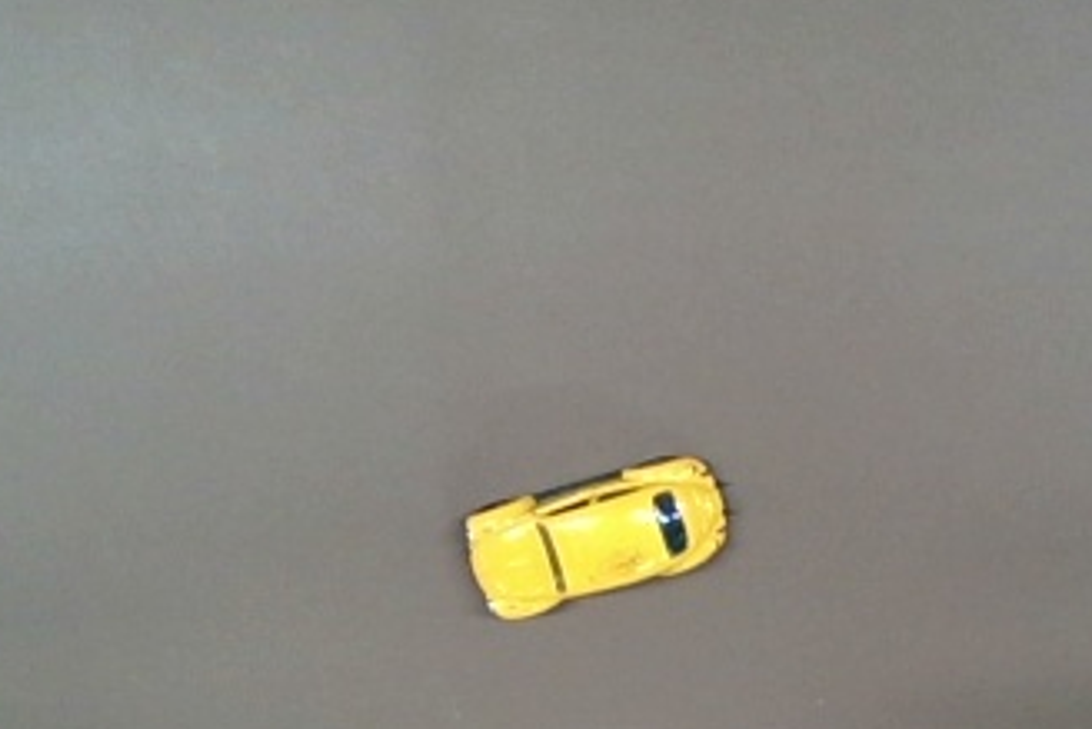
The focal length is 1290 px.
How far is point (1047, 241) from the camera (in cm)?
51.9
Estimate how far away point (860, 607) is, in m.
0.549
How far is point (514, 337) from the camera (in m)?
0.531
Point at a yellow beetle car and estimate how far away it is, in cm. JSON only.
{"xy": [647, 524], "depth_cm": 50.6}
